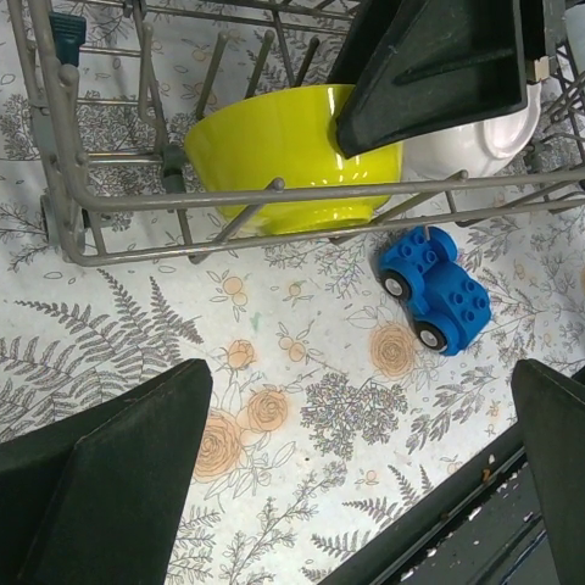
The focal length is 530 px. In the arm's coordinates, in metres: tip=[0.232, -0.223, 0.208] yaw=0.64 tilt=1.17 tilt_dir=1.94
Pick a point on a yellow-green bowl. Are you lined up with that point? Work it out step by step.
Yellow-green bowl: at (263, 140)
Going straight down, the gripper lands at: (191, 389)
Gap right in the picture ≈ -0.009 m, after correcting for the viewing angle (in raw pixels, the point is right of the landing spot)
Gap up in the picture ≈ 0.098 m
Picture right, in the arm's axes = (cos(yaw), sin(yaw)) = (cos(0.64), sin(0.64)) = (0.802, 0.597)
Picture up, in the arm's axes = (-sin(yaw), cos(yaw)) = (-0.597, 0.802)
Move = gap right × picture right + gap up × picture up = -0.009 × (0.802, 0.597) + 0.098 × (-0.597, 0.802) = (-0.066, 0.073) m
Goal = tip + move = (0.232, -0.223) + (-0.066, 0.073) = (0.166, -0.150) m
Length of the move = √((-0.066)² + 0.073²) = 0.098 m
Lined up (within 0.02 m)? 0.098 ≥ 0.02, so no
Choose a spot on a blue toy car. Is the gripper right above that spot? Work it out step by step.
Blue toy car: at (446, 299)
Going straight down, the gripper lands at: (191, 389)
Gap right in the picture ≈ 0.165 m
Gap up in the picture ≈ 0.066 m
Picture right, in the arm's axes = (cos(yaw), sin(yaw)) = (cos(0.64), sin(0.64)) = (0.802, 0.597)
Picture up, in the arm's axes = (-sin(yaw), cos(yaw)) = (-0.597, 0.802)
Move = gap right × picture right + gap up × picture up = 0.165 × (0.802, 0.597) + 0.066 × (-0.597, 0.802) = (0.093, 0.151) m
Goal = tip + move = (0.232, -0.223) + (0.093, 0.151) = (0.325, -0.072) m
Length of the move = √(0.093² + 0.151²) = 0.177 m
Lined up (within 0.02 m)? 0.177 ≥ 0.02, so no
